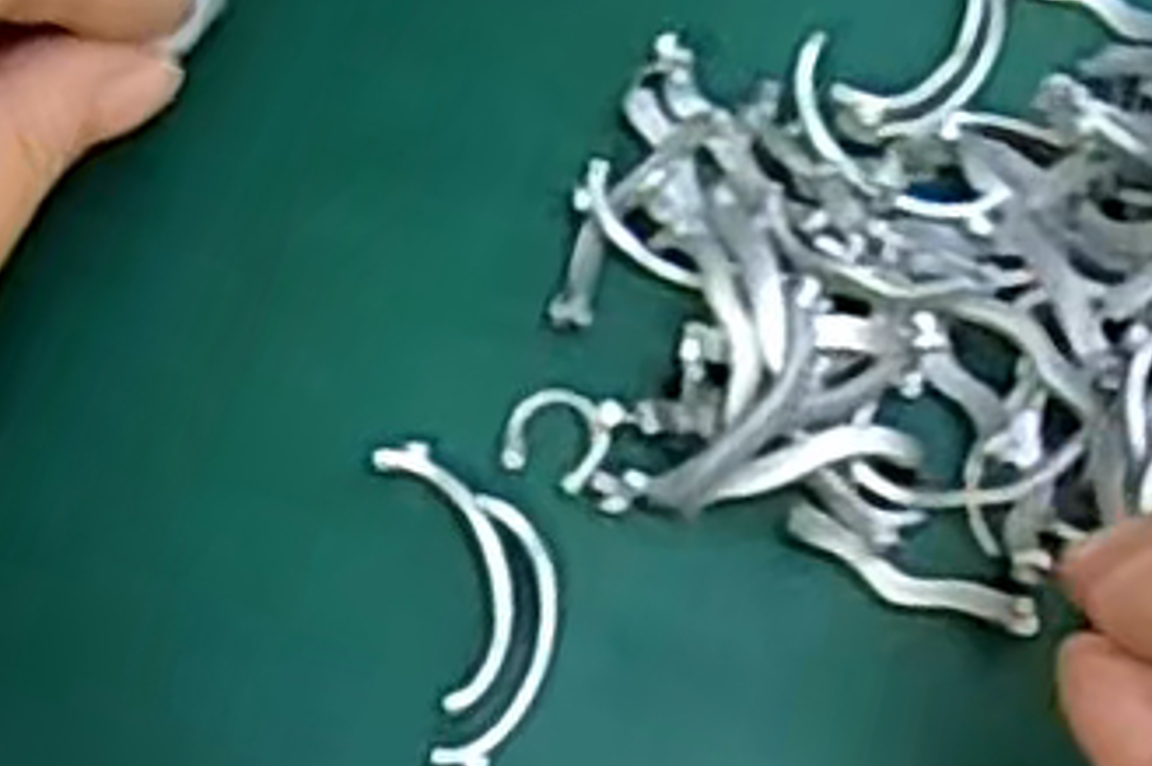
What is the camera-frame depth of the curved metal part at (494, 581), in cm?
27.5
